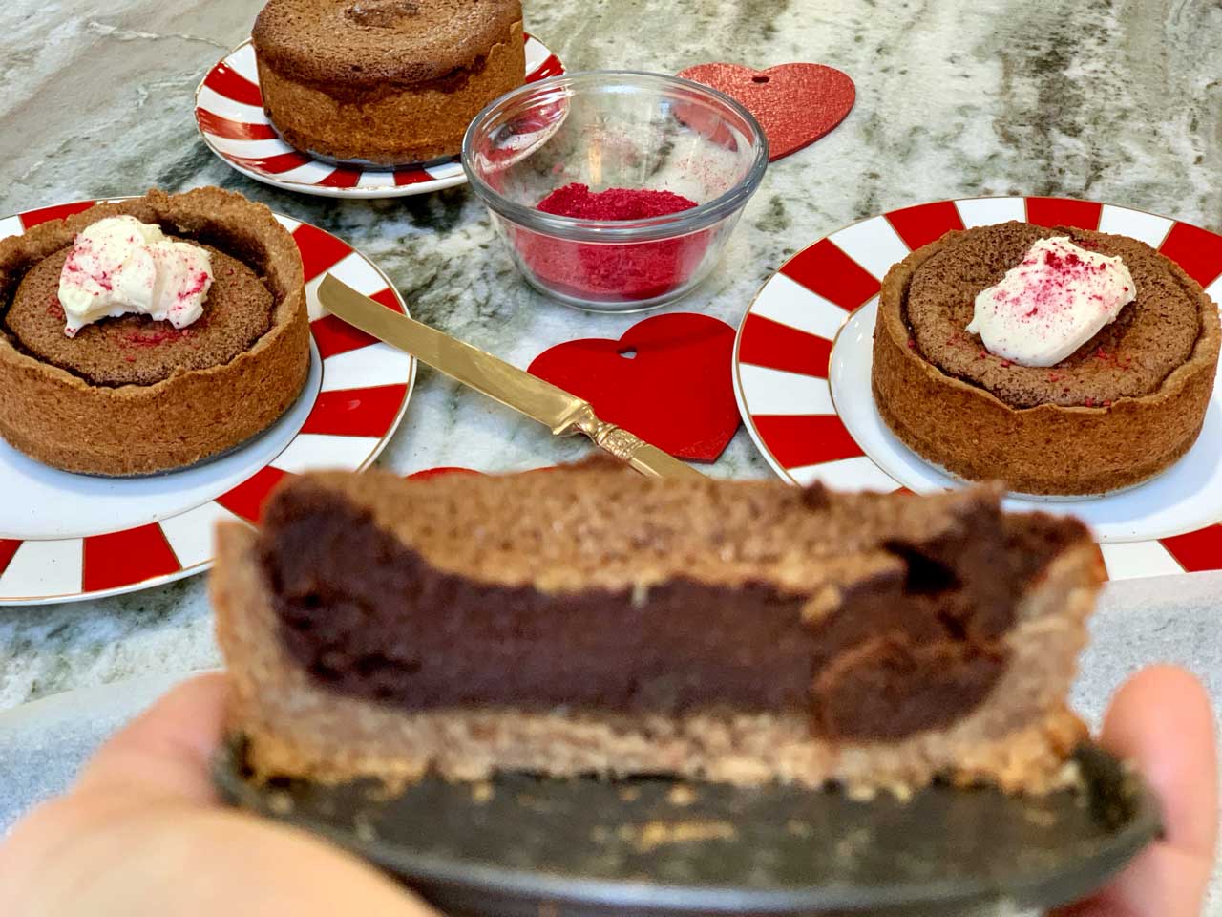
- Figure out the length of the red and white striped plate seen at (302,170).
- 14.7 centimetres.
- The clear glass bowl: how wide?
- 11.2 centimetres.
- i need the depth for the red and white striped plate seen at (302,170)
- 68.7 centimetres.
